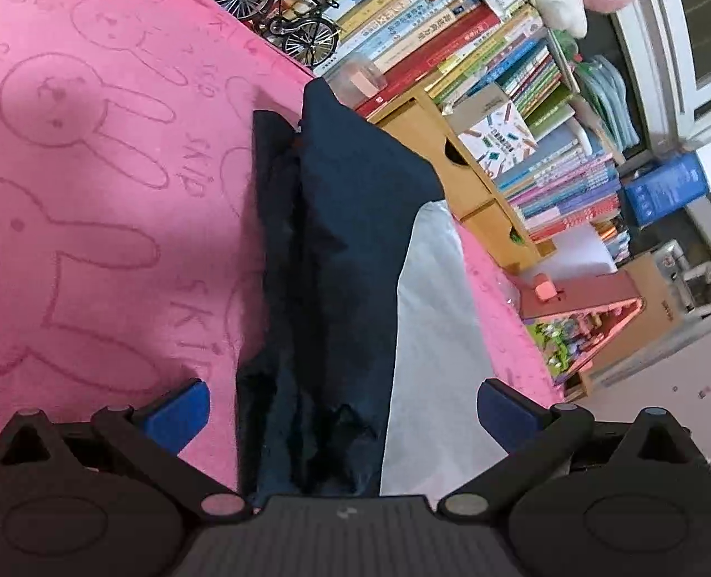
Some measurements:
1. please estimate depth for the spot at x=126, y=401
Give it in millimetres. No need to be exact.
The camera is 122 mm from the spot at x=126, y=401.
2. I'd like the distance from the camera to the spot at x=562, y=16. Give it in millimetres. No need to be exact.
436 mm, roughly.
3. Which one is more distant from the lens: the spot at x=75, y=393 or the spot at x=155, y=504?
The more distant is the spot at x=75, y=393.
4. How long would a straight line from the spot at x=155, y=504 to the spot at x=51, y=351 be in millimetres? No need to be exact.
roughly 84 mm
5. Quick check: how far is the spot at x=562, y=16 from the spot at x=126, y=401 in millimetres? No need to be exact.
It's about 640 mm.
6. depth of the spot at x=98, y=291
Give it in millimetres. No need to be exact.
I'd estimate 130 mm.
7. what is distance of the spot at x=51, y=351 to the camera
Give it in millimetres. No need to be exact.
That's 106 mm.
8. What's the range from the camera to the spot at x=92, y=197 in millimetres? No need to be exact.
Approximately 144 mm.
